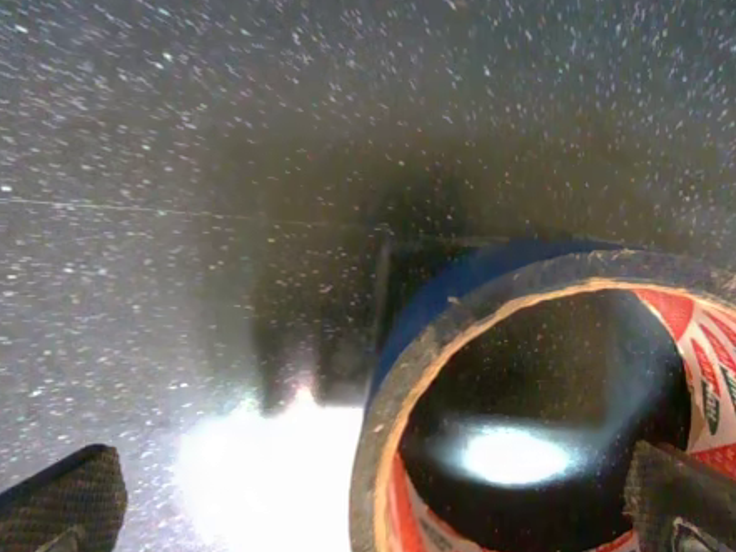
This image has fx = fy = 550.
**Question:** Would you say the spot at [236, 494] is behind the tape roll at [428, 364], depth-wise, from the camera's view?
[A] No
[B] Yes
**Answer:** [B]

